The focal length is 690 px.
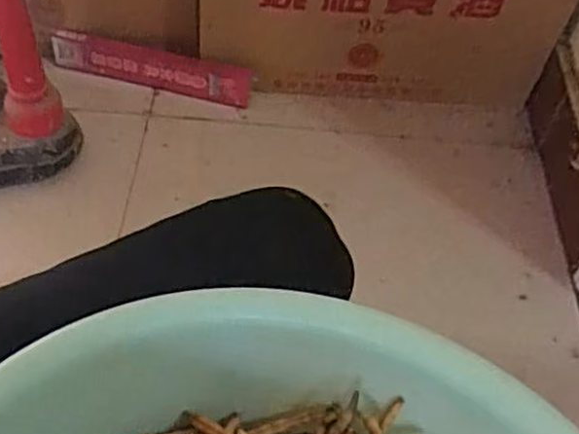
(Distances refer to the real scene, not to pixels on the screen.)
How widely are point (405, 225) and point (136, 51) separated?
1.534 feet

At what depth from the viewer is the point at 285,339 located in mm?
352

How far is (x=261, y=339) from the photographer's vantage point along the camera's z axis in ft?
1.158

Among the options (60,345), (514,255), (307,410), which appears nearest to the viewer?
(60,345)

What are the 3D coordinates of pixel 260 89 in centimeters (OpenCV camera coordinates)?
(-5.2, -19.5, 108.2)

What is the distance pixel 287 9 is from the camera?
38.12 inches

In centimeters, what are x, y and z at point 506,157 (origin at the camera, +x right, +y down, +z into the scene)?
(28.9, -8.1, 106.3)

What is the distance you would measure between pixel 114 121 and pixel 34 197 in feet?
0.574

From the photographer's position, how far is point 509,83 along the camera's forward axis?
1.076 meters

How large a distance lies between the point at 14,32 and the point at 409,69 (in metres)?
0.556

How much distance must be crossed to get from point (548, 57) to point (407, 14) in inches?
8.26

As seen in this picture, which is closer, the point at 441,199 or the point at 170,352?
the point at 170,352

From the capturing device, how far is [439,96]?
108.9 centimetres

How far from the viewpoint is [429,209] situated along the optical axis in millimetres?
974

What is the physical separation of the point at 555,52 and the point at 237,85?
1.388ft

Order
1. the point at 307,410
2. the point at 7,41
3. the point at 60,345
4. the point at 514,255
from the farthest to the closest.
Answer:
the point at 514,255 > the point at 7,41 > the point at 307,410 > the point at 60,345

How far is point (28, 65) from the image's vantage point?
2.711 ft

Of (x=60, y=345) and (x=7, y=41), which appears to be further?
(x=7, y=41)

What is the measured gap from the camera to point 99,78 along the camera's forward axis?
1064 millimetres

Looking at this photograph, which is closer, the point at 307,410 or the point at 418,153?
the point at 307,410

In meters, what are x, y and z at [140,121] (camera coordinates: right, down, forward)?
(-0.226, -0.144, 1.018)

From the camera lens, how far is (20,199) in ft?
3.017
